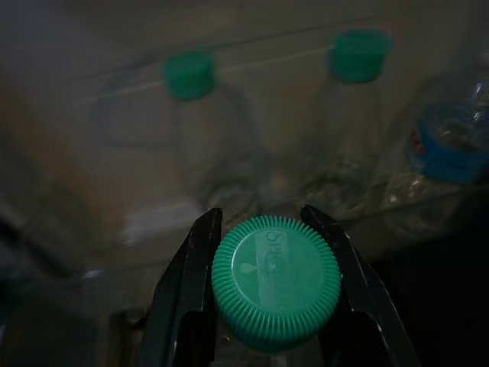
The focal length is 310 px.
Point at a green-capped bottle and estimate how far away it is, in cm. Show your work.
Position in the image: (276, 279)
Edge pixels: (241, 224), (309, 336)
Span in pixels = √((309 − 241)² + (336 − 224)²) = 131 px
Real span ≈ 2.9 cm
Depth = focal length × real span ÷ span in pixels = 310 × 2.9 ÷ 131 = 6.9 cm
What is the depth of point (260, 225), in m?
0.078
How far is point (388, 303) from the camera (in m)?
0.070
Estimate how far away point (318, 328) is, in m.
0.067
